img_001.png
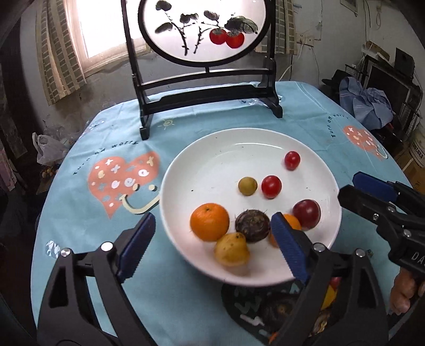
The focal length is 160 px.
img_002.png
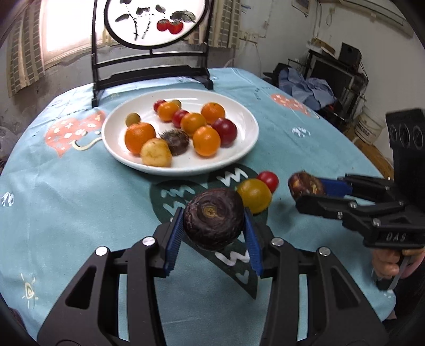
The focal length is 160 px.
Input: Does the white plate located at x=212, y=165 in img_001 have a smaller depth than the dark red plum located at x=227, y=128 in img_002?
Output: no
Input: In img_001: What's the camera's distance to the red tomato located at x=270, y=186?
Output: 20.9 centimetres
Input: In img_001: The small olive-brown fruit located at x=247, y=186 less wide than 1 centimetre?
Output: no
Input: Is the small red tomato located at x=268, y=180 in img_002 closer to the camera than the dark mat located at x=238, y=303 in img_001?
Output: no
